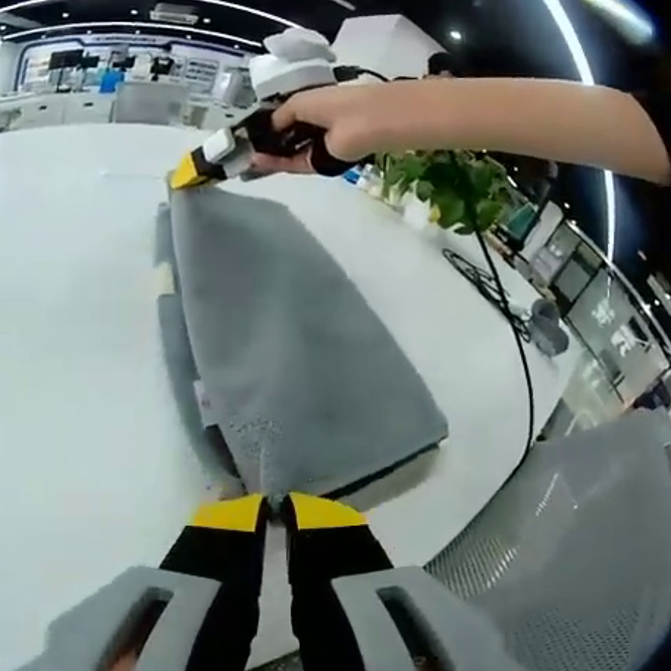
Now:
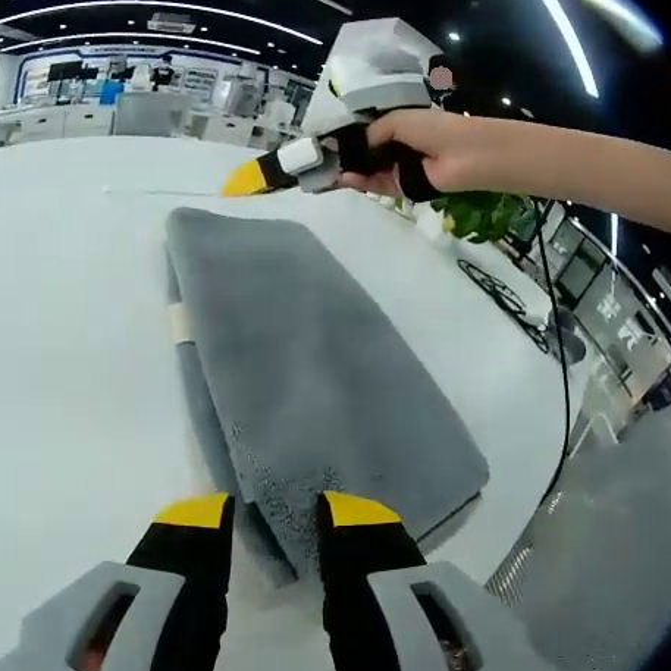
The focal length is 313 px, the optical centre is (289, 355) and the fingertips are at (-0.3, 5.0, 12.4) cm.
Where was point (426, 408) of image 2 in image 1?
[389, 365]
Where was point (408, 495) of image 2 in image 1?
[367, 444]
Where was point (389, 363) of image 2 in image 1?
[358, 332]
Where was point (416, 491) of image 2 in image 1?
[374, 441]
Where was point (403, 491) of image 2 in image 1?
[361, 440]
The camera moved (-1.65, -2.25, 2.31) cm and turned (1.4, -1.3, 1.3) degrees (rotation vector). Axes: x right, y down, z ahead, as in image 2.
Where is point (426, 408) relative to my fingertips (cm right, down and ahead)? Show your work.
In image 1: (389, 365)
Lens distortion: too large to triangulate
Depth ≈ 20.7 cm
Right of the camera ≈ 9.9 cm
Down from the camera ≈ 3.9 cm
Offset = (right, down, depth) - fingertips = (9.9, 3.9, 20.7) - (-0.3, 5.0, 12.4) = (10.2, -1.1, 8.3) cm
Between the fingers? no
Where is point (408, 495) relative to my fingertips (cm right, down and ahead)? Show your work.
In image 1: (367, 444)
Lens distortion: too large to triangulate
Depth ≈ 15.3 cm
Right of the camera ≈ 6.7 cm
Down from the camera ≈ 7.9 cm
Offset = (right, down, depth) - fingertips = (6.7, 7.9, 15.3) - (-0.3, 5.0, 12.4) = (7.0, 2.9, 2.9) cm
Between the fingers? no
